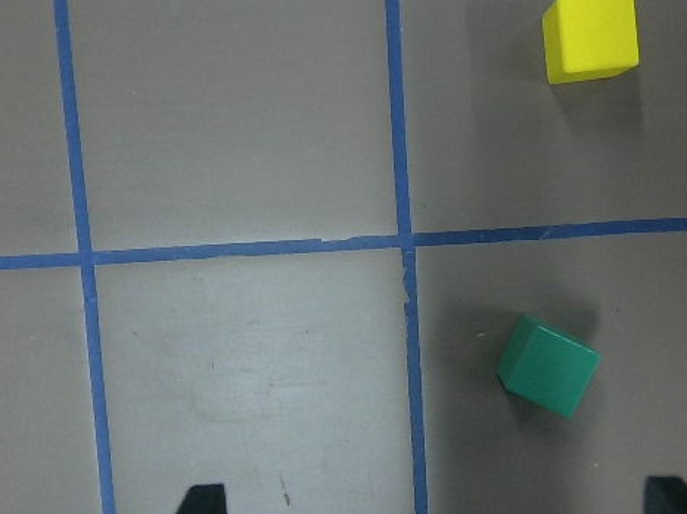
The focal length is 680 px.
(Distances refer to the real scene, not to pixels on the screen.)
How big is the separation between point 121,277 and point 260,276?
0.104 meters

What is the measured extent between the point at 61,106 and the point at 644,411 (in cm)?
48.9

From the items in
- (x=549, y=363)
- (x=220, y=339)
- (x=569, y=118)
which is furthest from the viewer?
(x=220, y=339)

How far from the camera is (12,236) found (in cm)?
52.2

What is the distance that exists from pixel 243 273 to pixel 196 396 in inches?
4.01

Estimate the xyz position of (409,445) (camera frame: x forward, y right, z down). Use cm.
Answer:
(52.0, 5.0, 14.4)

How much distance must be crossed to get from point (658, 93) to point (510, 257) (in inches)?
6.23

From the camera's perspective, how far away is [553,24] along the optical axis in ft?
1.475

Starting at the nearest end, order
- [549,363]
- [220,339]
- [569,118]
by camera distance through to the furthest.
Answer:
[549,363]
[569,118]
[220,339]

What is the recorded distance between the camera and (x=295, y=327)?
516 millimetres

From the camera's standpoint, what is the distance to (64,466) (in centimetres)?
53.8

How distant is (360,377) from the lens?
51.7 centimetres

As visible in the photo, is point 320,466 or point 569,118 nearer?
point 569,118

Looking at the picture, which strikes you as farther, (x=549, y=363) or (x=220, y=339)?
(x=220, y=339)

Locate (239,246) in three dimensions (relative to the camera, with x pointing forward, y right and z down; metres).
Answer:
(0.513, -0.077, -0.008)

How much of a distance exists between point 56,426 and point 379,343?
0.837 ft

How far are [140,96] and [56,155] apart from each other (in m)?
0.077

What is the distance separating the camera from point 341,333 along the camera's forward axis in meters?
0.514

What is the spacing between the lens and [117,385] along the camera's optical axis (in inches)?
20.82

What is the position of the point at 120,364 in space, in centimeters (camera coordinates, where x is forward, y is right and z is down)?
(52.7, -16.9, 8.1)

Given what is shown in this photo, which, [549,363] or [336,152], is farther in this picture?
[336,152]

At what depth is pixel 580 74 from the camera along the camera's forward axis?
0.448 metres

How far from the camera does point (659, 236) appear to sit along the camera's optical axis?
1.615 ft
